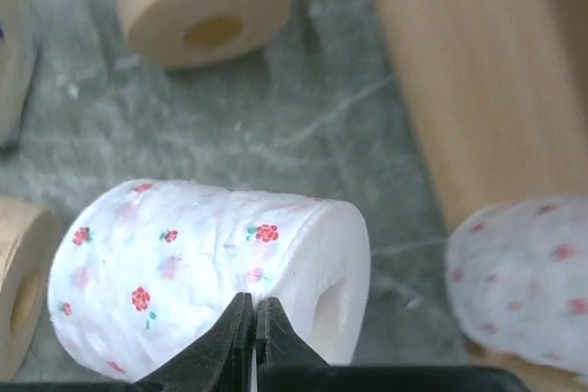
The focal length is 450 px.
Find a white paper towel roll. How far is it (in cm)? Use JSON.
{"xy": [156, 258], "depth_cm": 17.4}
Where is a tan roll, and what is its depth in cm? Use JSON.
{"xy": [182, 22], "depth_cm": 27.0}
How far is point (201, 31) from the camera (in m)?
0.286
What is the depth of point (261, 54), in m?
0.358
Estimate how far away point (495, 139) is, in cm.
33.1
